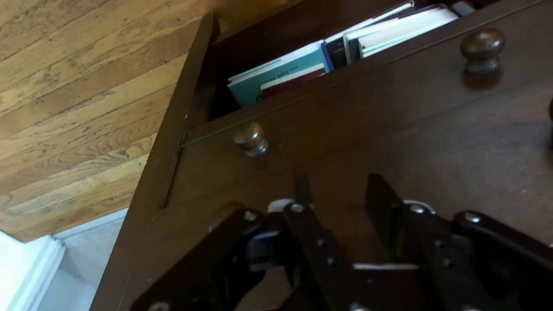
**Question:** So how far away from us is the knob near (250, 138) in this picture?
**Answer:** 26.2 cm

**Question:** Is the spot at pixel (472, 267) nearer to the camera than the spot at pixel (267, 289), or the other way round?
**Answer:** the spot at pixel (472, 267)

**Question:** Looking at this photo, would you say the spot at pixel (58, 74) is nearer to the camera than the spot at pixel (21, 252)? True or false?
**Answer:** true

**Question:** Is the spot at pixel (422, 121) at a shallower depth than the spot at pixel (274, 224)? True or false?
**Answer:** false

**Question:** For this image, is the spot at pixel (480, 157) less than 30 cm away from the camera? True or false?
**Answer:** true

